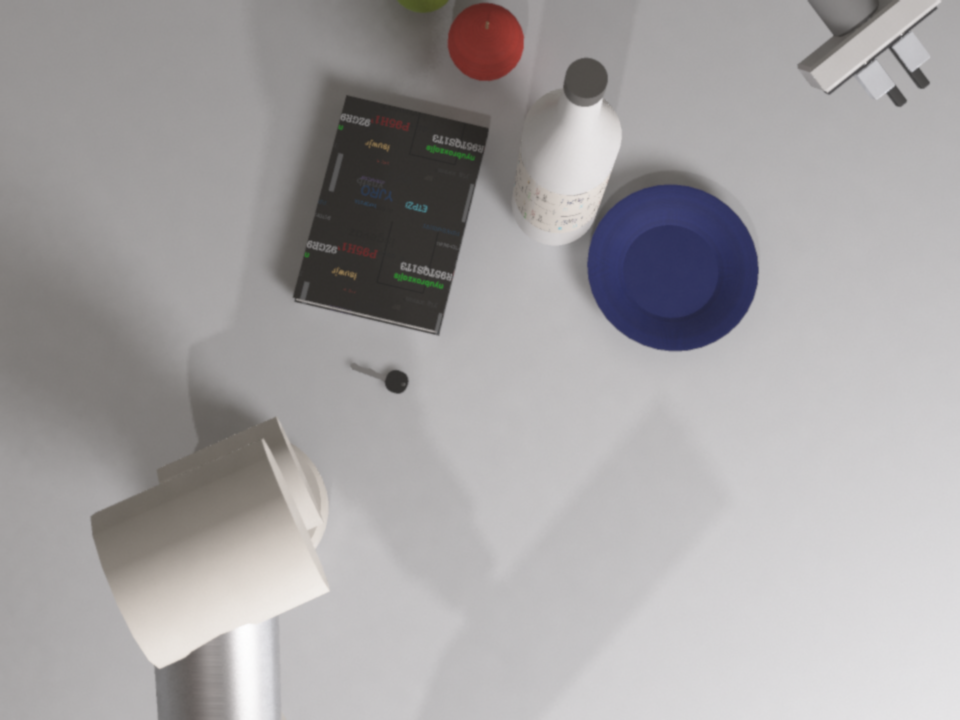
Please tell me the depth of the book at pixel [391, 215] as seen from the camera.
4.4 ft.

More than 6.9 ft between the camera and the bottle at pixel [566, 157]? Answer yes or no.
No.

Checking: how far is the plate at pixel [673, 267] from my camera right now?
4.4 ft.

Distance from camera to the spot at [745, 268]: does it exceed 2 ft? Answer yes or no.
Yes.

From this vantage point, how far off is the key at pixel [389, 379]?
4.3 ft.

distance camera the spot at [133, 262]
4.4 ft.

